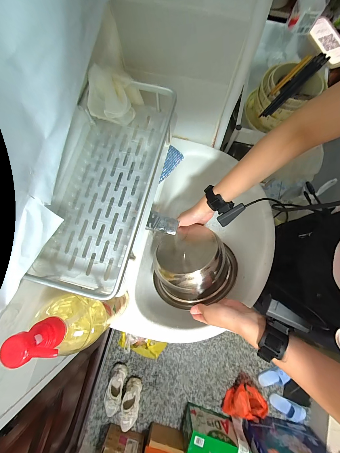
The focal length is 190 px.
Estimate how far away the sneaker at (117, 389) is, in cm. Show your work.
Opposite edges: (120, 362), (108, 417)
Actual size across the view ≈ 34.7 cm
Size in the image = √((120 − 108)² + (417 − 362)²) = 56 px
Depth = focal length × actual size / size in the image = 190 × 34.7 / 56 = 117.7 cm
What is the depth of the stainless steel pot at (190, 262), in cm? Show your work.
Opposite edges: (152, 267), (237, 267)
Actual size across the view ≈ 20.4 cm
Size in the image = 237 − 152 = 85 px
Depth = focal length × actual size / size in the image = 190 × 20.4 / 85 = 45.6 cm
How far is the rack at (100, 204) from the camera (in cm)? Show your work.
Opposite edges: (138, 81), (71, 292)
Actual size across the view ≈ 33.1 cm
Size in the image = √((138 − 71)² + (292 − 81)²) = 221 px
Depth = focal length × actual size / size in the image = 190 × 33.1 / 221 = 28.5 cm
